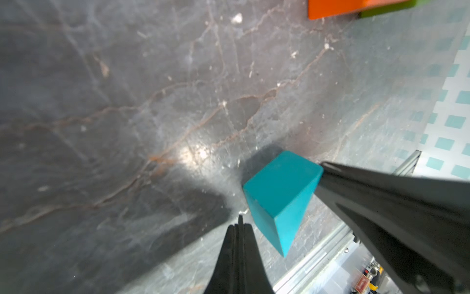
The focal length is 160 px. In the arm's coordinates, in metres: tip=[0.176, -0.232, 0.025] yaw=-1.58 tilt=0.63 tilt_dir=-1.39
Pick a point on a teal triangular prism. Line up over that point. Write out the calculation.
Teal triangular prism: at (277, 198)
Spot straight below the gripper: (226, 222)
Offset right in the image ≈ 0.020 m
Offset up in the image ≈ 0.022 m
Image right, in the arm's axes = (cos(yaw), sin(yaw)) = (cos(-1.58), sin(-1.58)) = (-0.009, -1.000)
Image up, in the arm's axes = (-sin(yaw), cos(yaw)) = (1.000, -0.009)
Move = offset right · image right + offset up · image up = 0.020 · (-0.009, -1.000) + 0.022 · (1.000, -0.009) = (0.022, -0.020) m
Goal = tip + move = (0.176, -0.232) + (0.022, -0.020) = (0.198, -0.252) m
Length of the move = √(0.022² + (-0.020)²) = 0.030 m
Lined up to begin with (within 0.02 m)? 0.030 ≥ 0.02, so no
